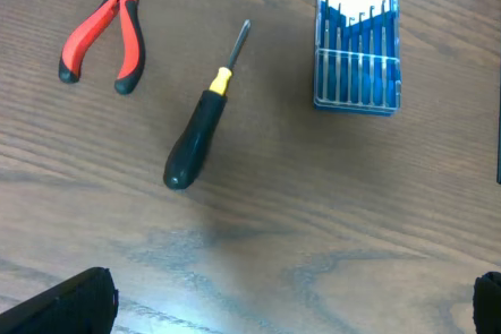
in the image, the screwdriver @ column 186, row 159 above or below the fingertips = above
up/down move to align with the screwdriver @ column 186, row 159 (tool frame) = 4 centimetres down
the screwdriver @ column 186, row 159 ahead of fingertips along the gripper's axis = 16 centimetres
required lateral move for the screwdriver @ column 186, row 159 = left
